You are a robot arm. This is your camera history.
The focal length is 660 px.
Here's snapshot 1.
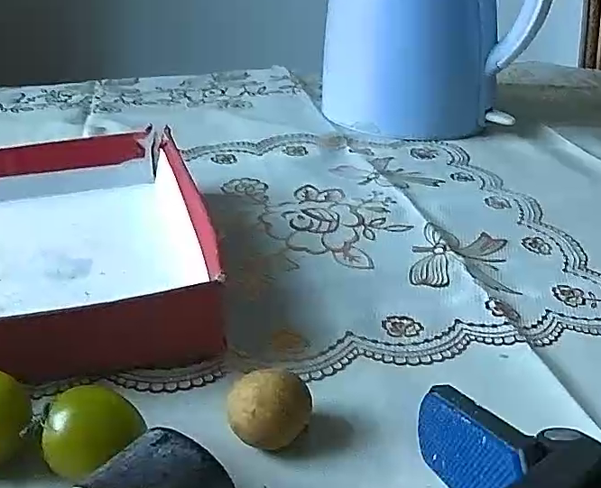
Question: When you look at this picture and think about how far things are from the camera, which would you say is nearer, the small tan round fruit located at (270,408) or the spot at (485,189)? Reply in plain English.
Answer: Comparing the small tan round fruit located at (270,408) and the spot at (485,189), the smaller distance from the camera belongs to the small tan round fruit located at (270,408).

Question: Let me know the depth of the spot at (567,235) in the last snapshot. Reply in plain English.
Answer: From the lens, the spot at (567,235) in the last snapshot is about 38.4 centimetres away.

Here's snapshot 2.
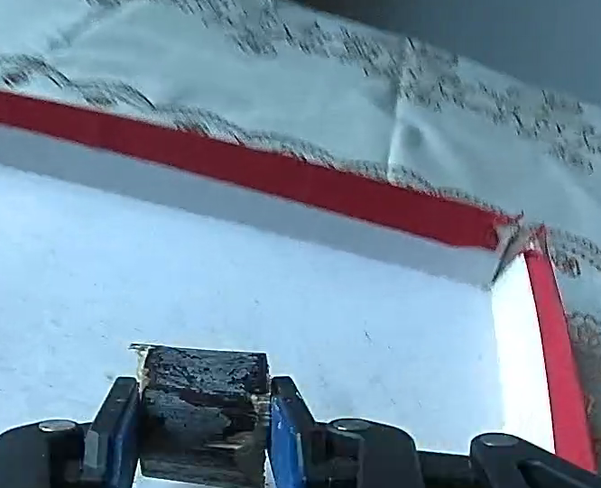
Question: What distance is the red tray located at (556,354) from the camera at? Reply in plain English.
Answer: Along the camera's viewing axis, the red tray located at (556,354) is 22.1 centimetres out.

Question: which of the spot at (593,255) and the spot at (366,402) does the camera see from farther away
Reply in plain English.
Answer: Seen from the camera, of the spot at (593,255) and the spot at (366,402) the further one is the spot at (593,255).

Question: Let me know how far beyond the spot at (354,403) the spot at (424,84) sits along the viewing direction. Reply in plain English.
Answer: The difference in camera distance, the spot at (424,84) minus the spot at (354,403), is 25.4 centimetres.

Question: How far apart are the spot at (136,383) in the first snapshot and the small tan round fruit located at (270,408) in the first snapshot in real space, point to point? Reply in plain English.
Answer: As the crow flies, the spot at (136,383) in the first snapshot to the small tan round fruit located at (270,408) in the first snapshot is 6.4 centimetres.

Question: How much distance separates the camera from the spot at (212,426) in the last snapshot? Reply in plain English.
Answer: Measured from the camera, the spot at (212,426) in the last snapshot is 12.5 centimetres away.

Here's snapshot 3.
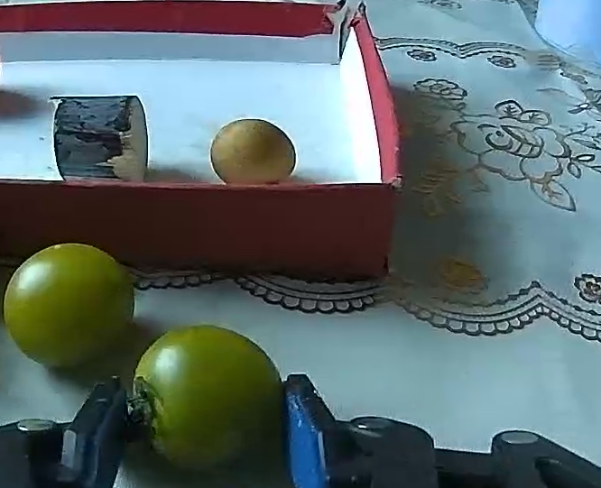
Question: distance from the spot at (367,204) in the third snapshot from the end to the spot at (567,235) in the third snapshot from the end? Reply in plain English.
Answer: The vector from the spot at (367,204) in the third snapshot from the end to the spot at (567,235) in the third snapshot from the end has a length of 12.3 centimetres.

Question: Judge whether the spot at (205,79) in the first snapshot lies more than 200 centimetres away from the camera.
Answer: no

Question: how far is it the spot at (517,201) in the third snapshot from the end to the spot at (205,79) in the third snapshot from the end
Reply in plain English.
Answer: The Euclidean distance from the spot at (517,201) in the third snapshot from the end to the spot at (205,79) in the third snapshot from the end measures 39.5 centimetres.

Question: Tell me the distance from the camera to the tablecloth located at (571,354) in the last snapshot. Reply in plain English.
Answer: From where the picture was taken, the tablecloth located at (571,354) in the last snapshot is about 19.7 centimetres away.

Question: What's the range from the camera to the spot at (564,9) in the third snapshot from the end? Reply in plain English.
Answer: From the lens, the spot at (564,9) in the third snapshot from the end is about 92.9 centimetres away.

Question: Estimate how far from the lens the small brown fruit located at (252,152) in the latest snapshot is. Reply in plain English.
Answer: Seen from the camera, the small brown fruit located at (252,152) in the latest snapshot lies at a depth of 24.0 centimetres.

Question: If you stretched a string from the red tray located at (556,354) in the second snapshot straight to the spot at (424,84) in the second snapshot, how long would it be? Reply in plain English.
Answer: Taking depth into account, the red tray located at (556,354) in the second snapshot and the spot at (424,84) in the second snapshot are 29.7 centimetres apart.

